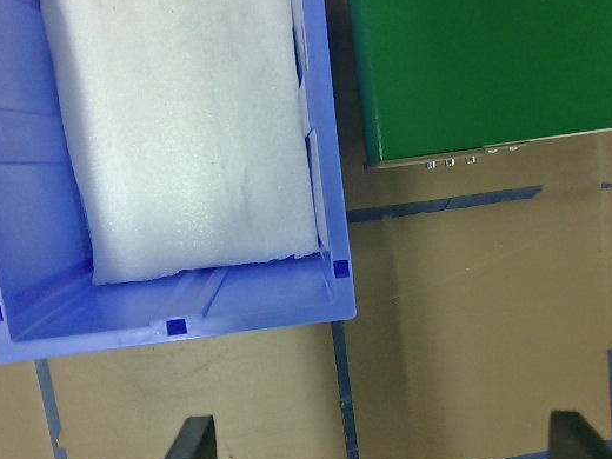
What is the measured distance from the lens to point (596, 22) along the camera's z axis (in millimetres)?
359

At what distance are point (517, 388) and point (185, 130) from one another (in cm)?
35.1

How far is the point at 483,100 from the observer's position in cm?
36.1

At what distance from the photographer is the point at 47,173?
36.9 cm

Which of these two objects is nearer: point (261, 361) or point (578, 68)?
point (578, 68)

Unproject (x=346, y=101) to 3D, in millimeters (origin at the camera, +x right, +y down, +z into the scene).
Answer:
(32, -101, 429)

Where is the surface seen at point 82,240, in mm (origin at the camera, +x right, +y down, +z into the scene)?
(-162, 8, 406)

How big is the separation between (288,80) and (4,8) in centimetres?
18.1

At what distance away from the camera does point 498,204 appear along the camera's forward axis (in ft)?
1.465

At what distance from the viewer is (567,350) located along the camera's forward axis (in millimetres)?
465

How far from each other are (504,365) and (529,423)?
2.36 inches

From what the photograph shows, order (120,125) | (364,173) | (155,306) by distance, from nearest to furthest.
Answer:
(155,306) < (120,125) < (364,173)

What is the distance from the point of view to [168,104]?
39.3 centimetres

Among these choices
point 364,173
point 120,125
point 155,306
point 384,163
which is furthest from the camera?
point 364,173

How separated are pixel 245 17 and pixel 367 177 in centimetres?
15.1

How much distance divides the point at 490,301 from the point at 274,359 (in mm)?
189

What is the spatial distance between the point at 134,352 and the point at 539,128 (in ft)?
1.161

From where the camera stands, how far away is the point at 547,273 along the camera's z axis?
45.6 centimetres

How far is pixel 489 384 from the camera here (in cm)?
46.7

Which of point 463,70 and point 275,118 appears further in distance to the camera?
point 275,118

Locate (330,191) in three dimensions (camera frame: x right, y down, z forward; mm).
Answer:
(14, -21, 306)

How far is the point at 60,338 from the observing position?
0.308m

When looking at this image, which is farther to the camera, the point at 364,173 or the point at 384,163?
the point at 364,173
